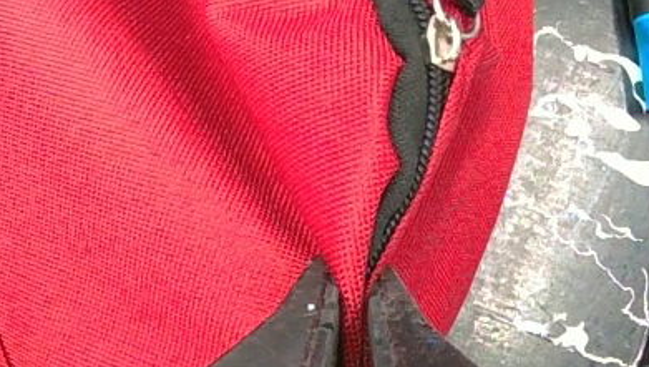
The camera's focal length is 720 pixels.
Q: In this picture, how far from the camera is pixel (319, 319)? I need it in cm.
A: Approximately 10.7 cm
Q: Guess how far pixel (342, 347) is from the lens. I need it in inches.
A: Approximately 4.7 in
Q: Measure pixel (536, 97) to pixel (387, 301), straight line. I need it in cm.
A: Approximately 15.9 cm
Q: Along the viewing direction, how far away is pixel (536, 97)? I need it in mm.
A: Approximately 251 mm
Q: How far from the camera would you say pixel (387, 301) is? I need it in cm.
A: Approximately 11.5 cm
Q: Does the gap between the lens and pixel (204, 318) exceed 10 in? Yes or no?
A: No
